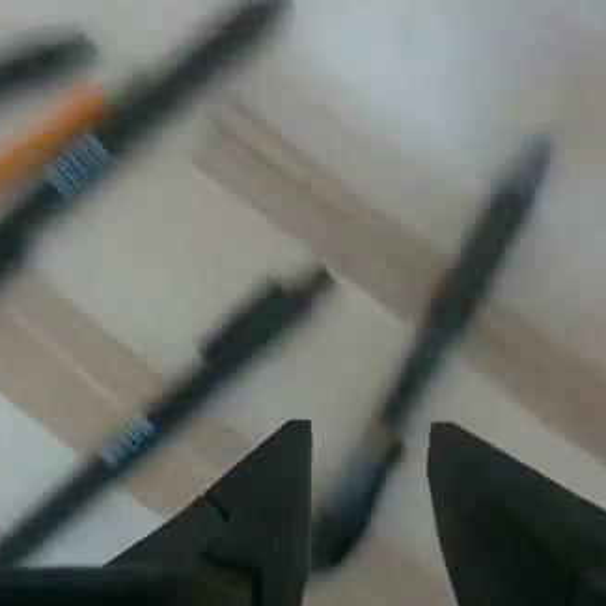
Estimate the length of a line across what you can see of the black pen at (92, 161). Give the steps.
Physical span ≈ 1.3 cm
Endpoints: (75, 142), (107, 176)
Span in pixels = √((107 - 75)² + (176 - 142)²) = 47 px
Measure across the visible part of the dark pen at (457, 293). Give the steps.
Physical span ≈ 13.4 cm
Endpoints: (315, 570), (537, 140)
Span in pixels = √((537 - 315)² + (570 - 140)²) = 484 px
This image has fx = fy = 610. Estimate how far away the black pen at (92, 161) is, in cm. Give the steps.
Distance from the camera = focal length × physical span / span in pixels = 610 × 1.3 / 47 = 16.9 cm
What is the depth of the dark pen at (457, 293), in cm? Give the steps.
Distance from the camera = focal length × physical span / span in pixels = 610 × 13.4 / 484 = 16.9 cm
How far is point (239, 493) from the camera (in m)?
0.076
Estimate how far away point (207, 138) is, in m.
0.169
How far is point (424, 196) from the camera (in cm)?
16.3
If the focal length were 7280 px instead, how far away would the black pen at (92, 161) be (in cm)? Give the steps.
Distance from the camera = focal length × physical span / span in pixels = 7280 × 1.3 / 47 = 201.4 cm
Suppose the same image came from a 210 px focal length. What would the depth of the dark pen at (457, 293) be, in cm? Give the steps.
Distance from the camera = focal length × physical span / span in pixels = 210 × 13.4 / 484 = 5.8 cm
